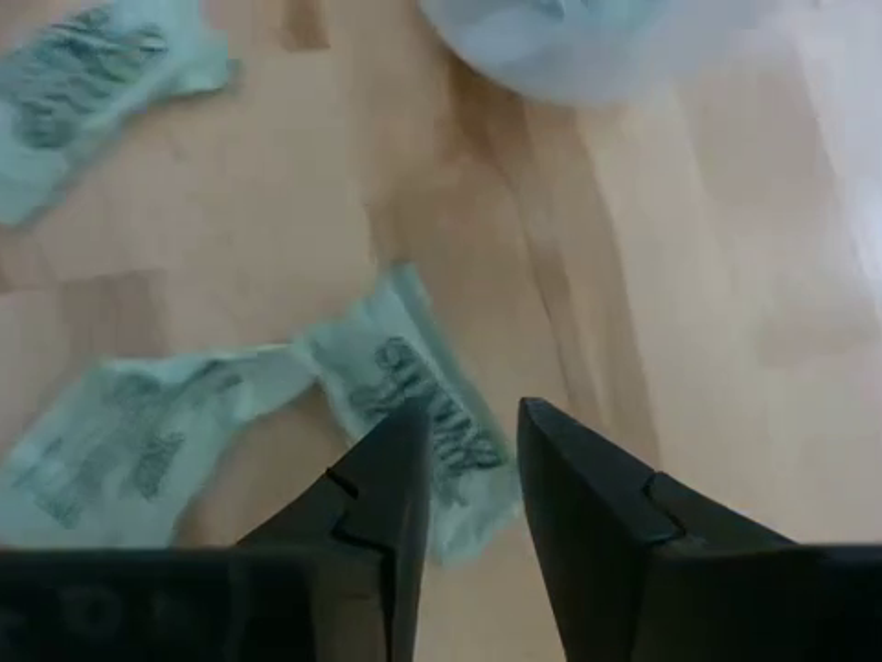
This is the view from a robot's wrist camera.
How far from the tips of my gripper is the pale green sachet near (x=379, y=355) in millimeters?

Around 29 mm

